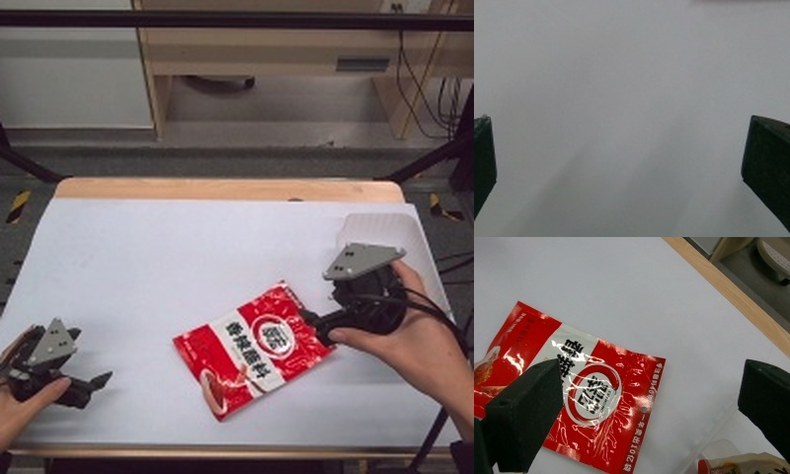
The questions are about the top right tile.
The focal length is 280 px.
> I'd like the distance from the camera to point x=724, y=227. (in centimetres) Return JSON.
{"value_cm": 12.3}
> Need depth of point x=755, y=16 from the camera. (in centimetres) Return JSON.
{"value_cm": 17.5}
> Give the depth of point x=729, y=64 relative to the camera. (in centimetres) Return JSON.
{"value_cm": 16.0}
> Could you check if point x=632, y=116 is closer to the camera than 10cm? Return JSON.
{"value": false}
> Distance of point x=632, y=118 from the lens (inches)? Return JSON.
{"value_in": 5.7}
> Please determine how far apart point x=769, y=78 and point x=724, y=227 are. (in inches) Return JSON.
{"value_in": 3.1}
